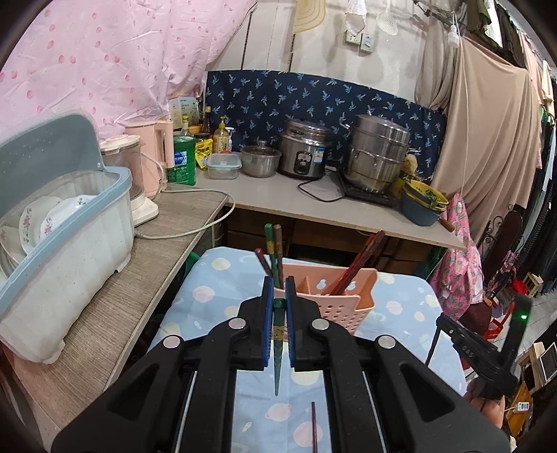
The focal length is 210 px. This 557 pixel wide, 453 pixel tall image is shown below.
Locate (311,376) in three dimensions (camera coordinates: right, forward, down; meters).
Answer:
(0.056, 0.307, 0.263)

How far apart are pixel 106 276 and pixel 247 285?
309 millimetres

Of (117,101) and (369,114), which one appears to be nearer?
(117,101)

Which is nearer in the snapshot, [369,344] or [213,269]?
[369,344]

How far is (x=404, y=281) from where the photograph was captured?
54.1cm

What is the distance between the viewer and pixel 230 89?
1.02 metres

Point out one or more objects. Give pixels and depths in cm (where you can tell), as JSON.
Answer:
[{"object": "long counter", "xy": [279, 195], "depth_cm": 81.3}, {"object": "big dish rack", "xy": [66, 244]}, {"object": "pink utensil holder", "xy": [348, 300], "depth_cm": 30.0}, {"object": "green chopstick", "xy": [277, 355]}, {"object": "stacked steel steamer pot", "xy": [378, 153], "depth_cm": 78.3}, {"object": "rice cooker", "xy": [305, 150], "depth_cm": 90.1}]

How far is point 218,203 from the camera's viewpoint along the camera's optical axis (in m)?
0.64

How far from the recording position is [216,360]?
2.06 inches

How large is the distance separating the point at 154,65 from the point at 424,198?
47.72 inches

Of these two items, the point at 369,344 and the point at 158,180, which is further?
the point at 158,180

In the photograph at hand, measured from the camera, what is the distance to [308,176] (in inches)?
38.30

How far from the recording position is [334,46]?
898mm

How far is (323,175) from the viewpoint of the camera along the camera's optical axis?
3.582 ft

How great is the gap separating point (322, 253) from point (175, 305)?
2.908 feet

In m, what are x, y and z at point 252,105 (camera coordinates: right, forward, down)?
(-0.150, 1.076, -0.687)

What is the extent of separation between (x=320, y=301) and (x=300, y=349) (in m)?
0.25

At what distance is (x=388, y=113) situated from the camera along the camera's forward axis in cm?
97.8
